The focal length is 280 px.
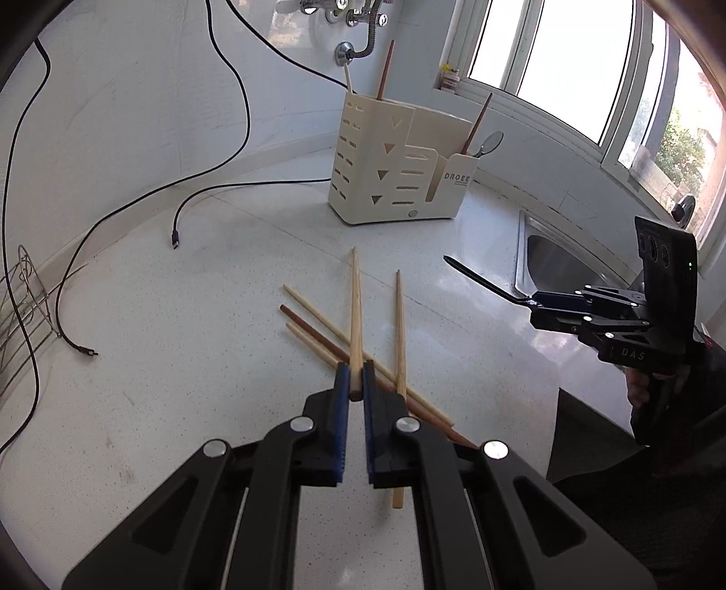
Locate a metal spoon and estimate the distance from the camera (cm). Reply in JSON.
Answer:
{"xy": [492, 143], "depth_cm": 34.0}

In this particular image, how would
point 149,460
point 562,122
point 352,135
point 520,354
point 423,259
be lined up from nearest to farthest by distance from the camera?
point 149,460
point 520,354
point 352,135
point 423,259
point 562,122

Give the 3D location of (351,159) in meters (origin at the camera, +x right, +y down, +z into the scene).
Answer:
(-0.009, -0.175, 0.303)

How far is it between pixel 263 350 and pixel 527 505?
0.21 m

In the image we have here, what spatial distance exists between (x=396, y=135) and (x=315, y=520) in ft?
1.21

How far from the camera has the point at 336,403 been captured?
89 mm

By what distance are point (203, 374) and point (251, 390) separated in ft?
0.14

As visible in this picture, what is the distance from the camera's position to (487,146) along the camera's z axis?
34.9 cm

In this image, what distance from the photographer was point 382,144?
0.924 ft

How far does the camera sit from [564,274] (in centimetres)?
55.9

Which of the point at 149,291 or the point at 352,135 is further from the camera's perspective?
the point at 352,135

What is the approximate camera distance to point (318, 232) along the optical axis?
34.1 cm

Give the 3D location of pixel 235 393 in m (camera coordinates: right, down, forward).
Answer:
(-0.092, 0.066, 0.186)

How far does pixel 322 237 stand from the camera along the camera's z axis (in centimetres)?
33.4

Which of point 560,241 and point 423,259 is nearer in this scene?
point 423,259

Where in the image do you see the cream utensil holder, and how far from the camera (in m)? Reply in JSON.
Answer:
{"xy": [390, 168], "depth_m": 0.314}

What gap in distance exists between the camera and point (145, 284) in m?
0.23

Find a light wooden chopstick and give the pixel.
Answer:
[355, 318]

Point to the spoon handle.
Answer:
(481, 279)

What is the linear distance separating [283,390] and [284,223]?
22.4cm

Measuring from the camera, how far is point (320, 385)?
20.6 centimetres
